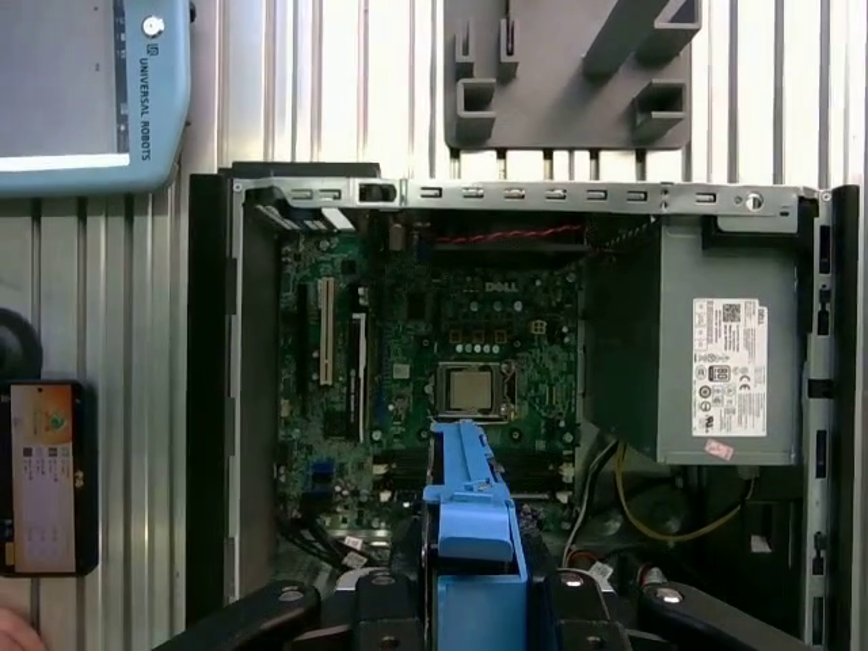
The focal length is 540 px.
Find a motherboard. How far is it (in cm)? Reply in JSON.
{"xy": [402, 338], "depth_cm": 44.2}
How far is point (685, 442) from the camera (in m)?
0.300
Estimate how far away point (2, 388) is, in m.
0.443
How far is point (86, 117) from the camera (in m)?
0.426
